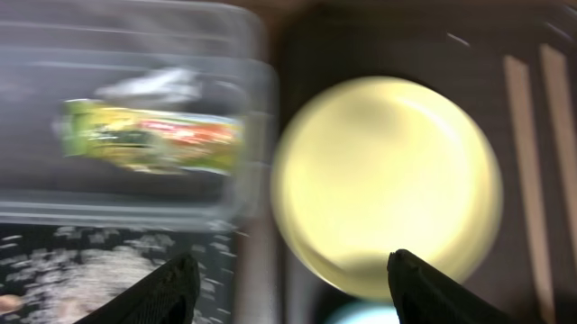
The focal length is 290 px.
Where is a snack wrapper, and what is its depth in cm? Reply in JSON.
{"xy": [151, 140], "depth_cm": 23.6}
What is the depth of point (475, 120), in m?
0.266
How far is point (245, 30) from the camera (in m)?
0.271
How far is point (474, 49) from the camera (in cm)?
26.9
